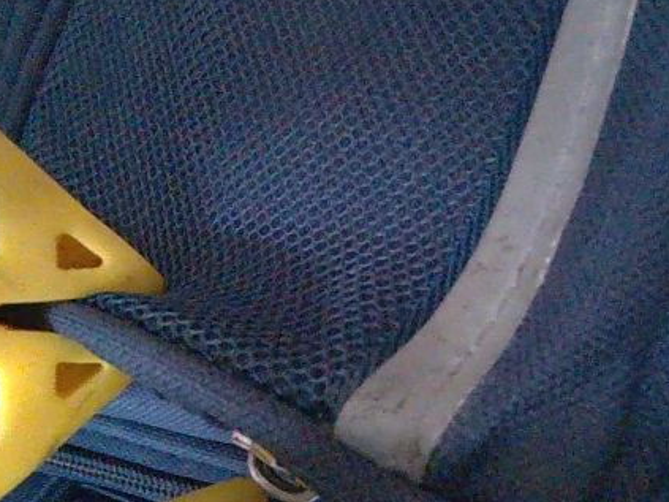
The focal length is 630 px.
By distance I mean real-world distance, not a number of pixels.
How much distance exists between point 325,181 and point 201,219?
0.024 metres

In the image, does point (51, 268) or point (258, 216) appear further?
point (258, 216)

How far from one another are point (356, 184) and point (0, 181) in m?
0.050

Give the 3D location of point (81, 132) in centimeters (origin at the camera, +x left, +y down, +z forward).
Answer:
(5.2, -2.4, 13.2)

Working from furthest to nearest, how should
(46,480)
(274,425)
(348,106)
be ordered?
(46,480) → (348,106) → (274,425)

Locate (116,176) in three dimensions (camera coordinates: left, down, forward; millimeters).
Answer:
(42, -14, 124)

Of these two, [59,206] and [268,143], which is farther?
[268,143]

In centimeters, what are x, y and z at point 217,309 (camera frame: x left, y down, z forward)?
(1.6, 0.8, 8.6)

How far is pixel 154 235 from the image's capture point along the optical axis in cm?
11.5

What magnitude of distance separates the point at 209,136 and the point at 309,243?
3.1 cm

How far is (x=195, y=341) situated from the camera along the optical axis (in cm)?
7.7

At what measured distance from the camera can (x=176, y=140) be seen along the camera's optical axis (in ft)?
0.391

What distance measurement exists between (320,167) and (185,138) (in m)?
0.029

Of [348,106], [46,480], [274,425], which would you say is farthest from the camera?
[46,480]

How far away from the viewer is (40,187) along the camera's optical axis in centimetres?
8.2

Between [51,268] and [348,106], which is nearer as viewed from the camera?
[51,268]

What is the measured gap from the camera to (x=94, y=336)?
0.080 m

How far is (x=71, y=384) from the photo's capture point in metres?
0.086

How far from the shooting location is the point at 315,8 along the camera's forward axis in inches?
4.46

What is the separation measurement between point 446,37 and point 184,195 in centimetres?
5.3

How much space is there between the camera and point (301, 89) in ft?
0.360

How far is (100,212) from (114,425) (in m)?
0.043

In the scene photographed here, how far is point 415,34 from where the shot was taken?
0.104 meters
